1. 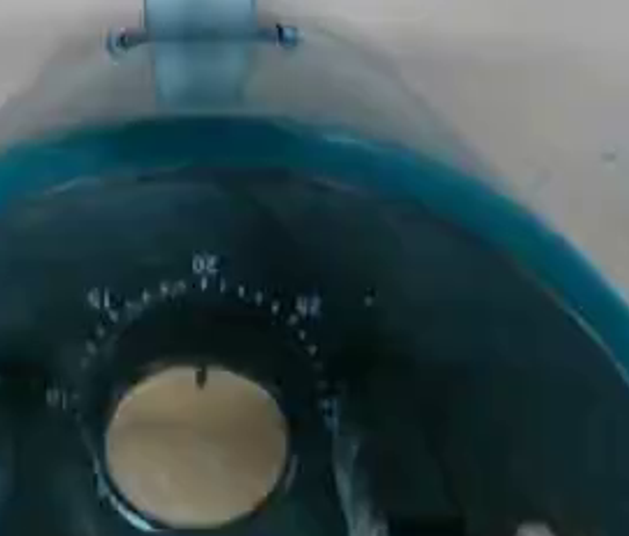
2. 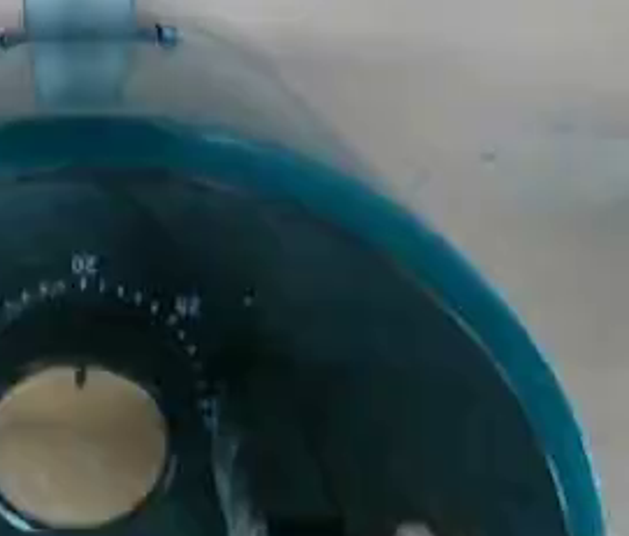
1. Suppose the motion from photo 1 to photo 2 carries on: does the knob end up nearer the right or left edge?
Left.
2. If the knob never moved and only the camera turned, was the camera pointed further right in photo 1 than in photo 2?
No.
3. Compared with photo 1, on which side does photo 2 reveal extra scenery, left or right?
Right.
